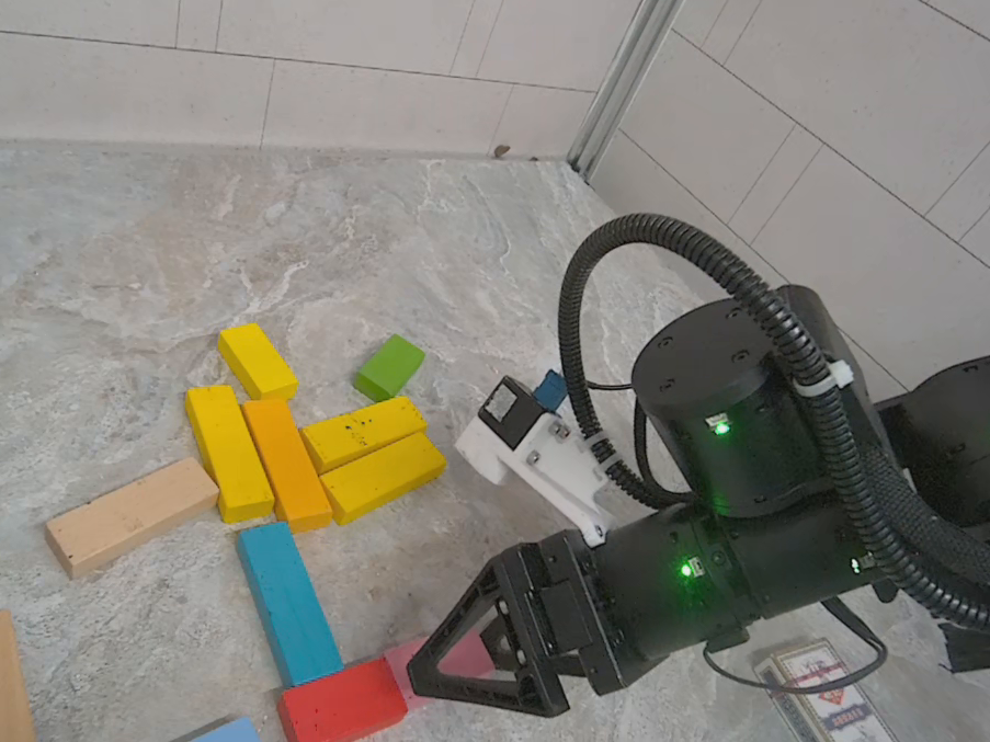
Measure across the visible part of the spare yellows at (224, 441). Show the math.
True span ≈ 8.9 cm
Edges: (206, 388), (253, 521)
Apparent span = √((253 - 206)² + (521 - 388)²) = 141 px
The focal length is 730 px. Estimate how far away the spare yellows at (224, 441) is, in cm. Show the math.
Depth = focal length × true span / apparent span = 730 × 8.9 / 141 = 46.1 cm
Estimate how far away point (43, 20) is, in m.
0.57
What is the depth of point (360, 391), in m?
0.54
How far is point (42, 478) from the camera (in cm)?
40.3
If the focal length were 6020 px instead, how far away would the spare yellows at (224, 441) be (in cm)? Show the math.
Depth = focal length × true span / apparent span = 6020 × 8.9 / 141 = 380.0 cm
